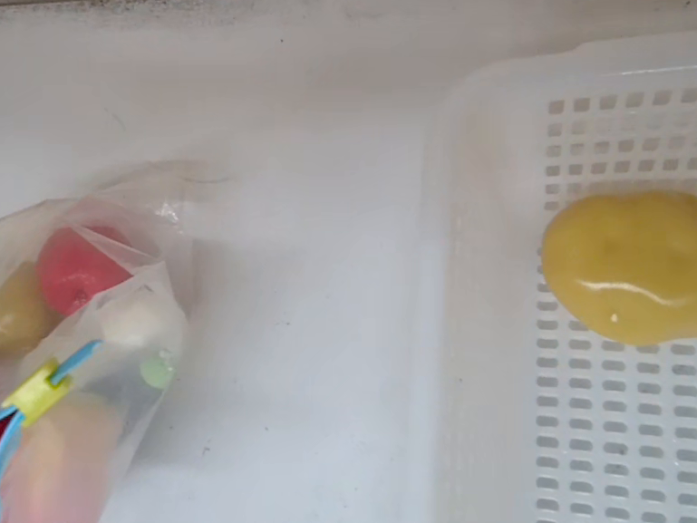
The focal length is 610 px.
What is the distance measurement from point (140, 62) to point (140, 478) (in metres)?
0.291

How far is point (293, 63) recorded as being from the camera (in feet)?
1.411

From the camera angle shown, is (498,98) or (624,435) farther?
(624,435)

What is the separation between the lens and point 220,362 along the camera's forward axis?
0.383m

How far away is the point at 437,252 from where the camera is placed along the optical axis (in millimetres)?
254

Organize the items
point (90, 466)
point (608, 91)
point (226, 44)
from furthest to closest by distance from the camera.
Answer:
point (226, 44)
point (90, 466)
point (608, 91)

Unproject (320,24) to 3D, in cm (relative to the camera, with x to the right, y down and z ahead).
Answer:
(-2.0, -15.8, 43.3)

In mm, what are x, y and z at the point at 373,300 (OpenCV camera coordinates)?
(15, 22, 367)

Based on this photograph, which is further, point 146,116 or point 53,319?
point 146,116

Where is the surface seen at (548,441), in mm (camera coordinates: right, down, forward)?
(102, 86, 315)

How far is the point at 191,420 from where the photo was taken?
37.8 cm

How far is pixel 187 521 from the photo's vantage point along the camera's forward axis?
14.21 inches

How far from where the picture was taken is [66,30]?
1.657ft

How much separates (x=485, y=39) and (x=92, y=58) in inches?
12.18

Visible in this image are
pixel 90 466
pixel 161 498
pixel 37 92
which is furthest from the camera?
pixel 37 92

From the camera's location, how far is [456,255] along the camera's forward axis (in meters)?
0.262

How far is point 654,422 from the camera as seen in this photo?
30.5 cm

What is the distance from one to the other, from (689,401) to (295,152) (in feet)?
0.865

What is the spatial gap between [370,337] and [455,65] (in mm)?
172

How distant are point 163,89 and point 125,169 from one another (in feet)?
0.213

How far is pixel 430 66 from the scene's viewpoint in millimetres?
399

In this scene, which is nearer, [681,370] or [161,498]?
[681,370]

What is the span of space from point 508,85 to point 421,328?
10.6cm
